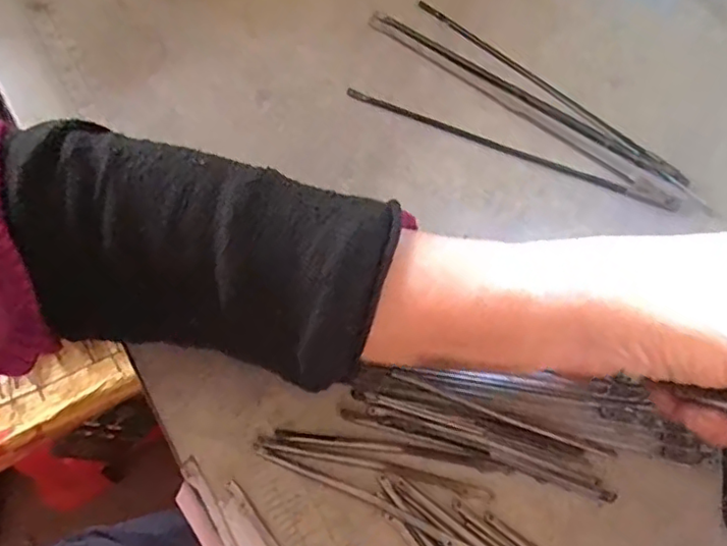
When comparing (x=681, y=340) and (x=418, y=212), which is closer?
(x=681, y=340)

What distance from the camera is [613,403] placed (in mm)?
266

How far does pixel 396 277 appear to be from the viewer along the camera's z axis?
0.664 ft

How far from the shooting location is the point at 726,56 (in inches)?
13.97

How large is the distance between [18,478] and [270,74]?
678mm

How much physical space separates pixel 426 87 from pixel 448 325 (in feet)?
0.586

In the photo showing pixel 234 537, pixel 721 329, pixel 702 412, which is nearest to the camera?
pixel 721 329

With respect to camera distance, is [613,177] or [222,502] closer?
[222,502]

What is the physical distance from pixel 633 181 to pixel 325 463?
204mm

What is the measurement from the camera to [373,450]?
25.6cm

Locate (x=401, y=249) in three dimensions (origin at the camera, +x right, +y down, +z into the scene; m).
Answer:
(0.013, -0.008, 0.206)

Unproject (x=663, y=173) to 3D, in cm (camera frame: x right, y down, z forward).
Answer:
(15.2, -5.0, 31.7)

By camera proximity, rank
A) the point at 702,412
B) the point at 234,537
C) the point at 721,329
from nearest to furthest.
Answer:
1. the point at 721,329
2. the point at 702,412
3. the point at 234,537

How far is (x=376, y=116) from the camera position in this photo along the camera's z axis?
33.0cm

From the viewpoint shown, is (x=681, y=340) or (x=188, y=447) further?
(x=188, y=447)

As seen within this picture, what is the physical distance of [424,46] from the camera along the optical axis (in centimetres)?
34.7

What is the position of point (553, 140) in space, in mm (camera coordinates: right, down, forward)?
(98, -69, 324)

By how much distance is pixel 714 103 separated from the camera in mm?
340

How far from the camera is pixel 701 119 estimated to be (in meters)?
0.335

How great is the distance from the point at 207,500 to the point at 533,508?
0.129 meters

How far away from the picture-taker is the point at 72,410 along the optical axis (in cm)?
45.0

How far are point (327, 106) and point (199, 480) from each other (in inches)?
7.62

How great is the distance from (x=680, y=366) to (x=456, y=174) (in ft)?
0.510
